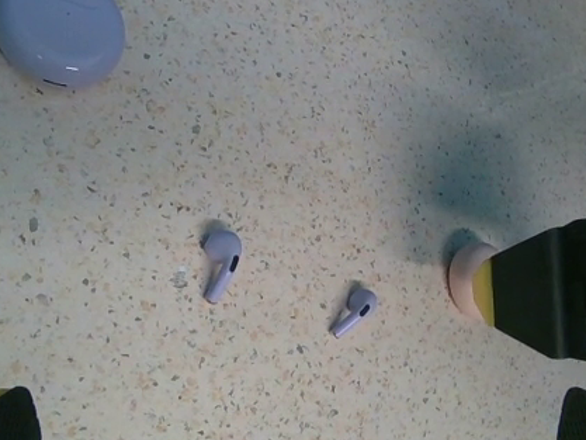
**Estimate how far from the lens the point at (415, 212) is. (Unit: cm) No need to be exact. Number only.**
34

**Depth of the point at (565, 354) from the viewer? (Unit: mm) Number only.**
250

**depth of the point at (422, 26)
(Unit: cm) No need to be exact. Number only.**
38

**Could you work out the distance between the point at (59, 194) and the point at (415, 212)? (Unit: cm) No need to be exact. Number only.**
21

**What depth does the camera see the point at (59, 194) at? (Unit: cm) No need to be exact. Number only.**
21

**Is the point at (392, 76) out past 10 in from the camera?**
Yes.

